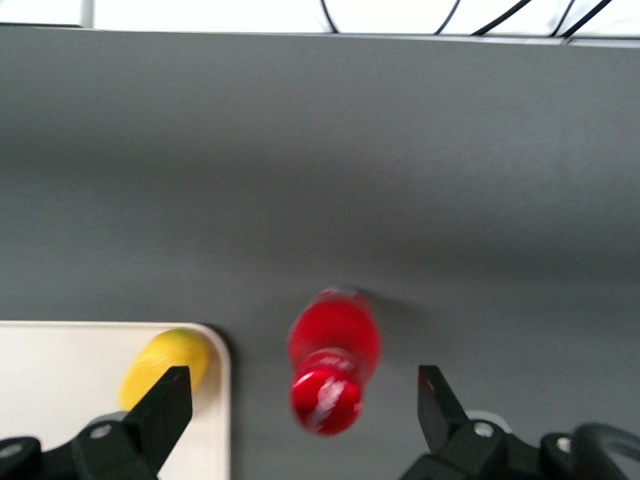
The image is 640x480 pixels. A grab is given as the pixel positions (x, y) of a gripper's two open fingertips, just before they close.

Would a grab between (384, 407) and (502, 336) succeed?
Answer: No

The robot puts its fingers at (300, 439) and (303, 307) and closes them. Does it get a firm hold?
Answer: Yes

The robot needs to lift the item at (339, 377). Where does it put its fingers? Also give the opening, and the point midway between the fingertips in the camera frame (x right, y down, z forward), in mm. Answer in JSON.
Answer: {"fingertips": [[273, 369], [383, 377]], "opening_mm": 50, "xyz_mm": [2, 61, 175]}

